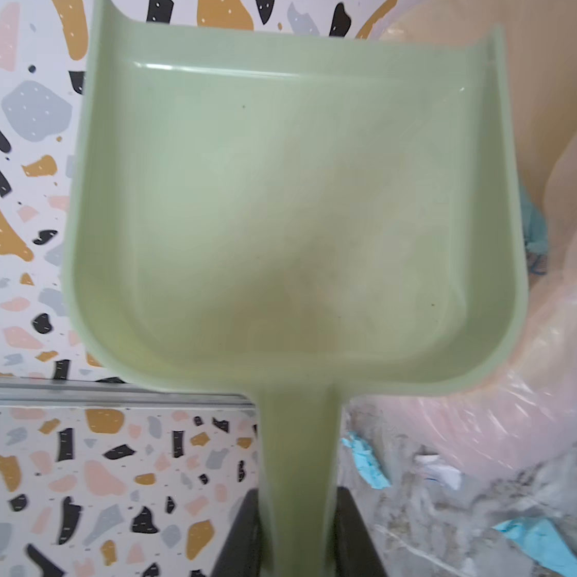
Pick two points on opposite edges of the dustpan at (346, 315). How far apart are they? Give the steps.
True size ≈ 11.2 cm
Opposite edges: (63, 286), (517, 334)
Apparent size = √((517 − 63)² + (334 − 286)²) = 457 px
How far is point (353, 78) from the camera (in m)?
0.12
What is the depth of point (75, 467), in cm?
55.5
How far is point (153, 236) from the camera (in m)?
0.11
